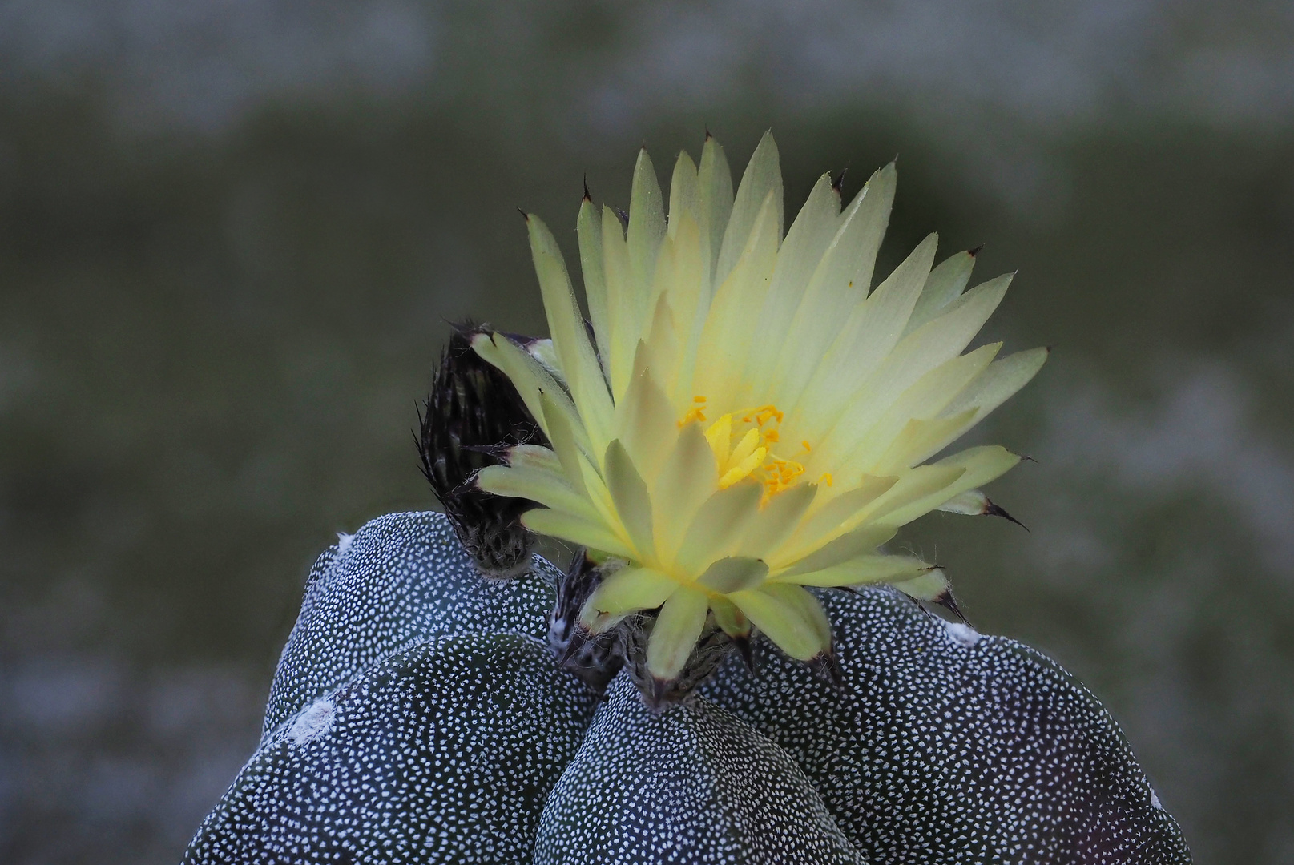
- Measure the pale yellow petal @ (835, 286) to the cluster of yellow pollen @ (749, 448), straight line. (Unit: inches) Return JSON.
- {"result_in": 0.7}
- Is the pale yellow petal @ (835, 286) nearer than 3 inches to the camera or not? Return JSON.
- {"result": false}
- Guess how far the yellow cactus flower @ (749, 402) is from the lens. (Unit: inches) Return JSON.
- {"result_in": 6.6}
- What depth does the camera see the cluster of yellow pollen @ (749, 448) at (inches)? Return JSON.
- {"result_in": 6.4}
- Where along the depth axis is the surface at (348, 601), counting from the camera (inches)? Return JSON.
- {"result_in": 7.8}
- Tell me how far into the scene the surface at (786, 289) sits, measured from the camera. (Unit: inches) Return JSON.
- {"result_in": 6.4}
